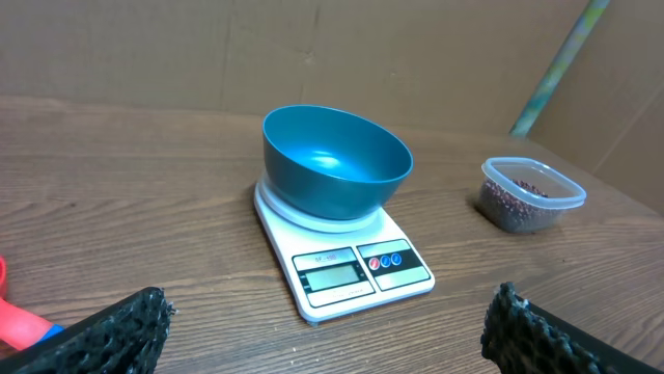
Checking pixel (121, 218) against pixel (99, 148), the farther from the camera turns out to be pixel (99, 148).
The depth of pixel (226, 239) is 34.3cm.
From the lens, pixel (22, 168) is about 35.0cm away.
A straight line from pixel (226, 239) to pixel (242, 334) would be 10.7cm long.
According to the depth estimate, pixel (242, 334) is 26.4cm from the camera.
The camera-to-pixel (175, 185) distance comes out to 39.2cm.
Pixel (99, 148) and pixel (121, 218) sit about 14.3cm from each other.
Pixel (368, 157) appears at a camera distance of 43.3cm.
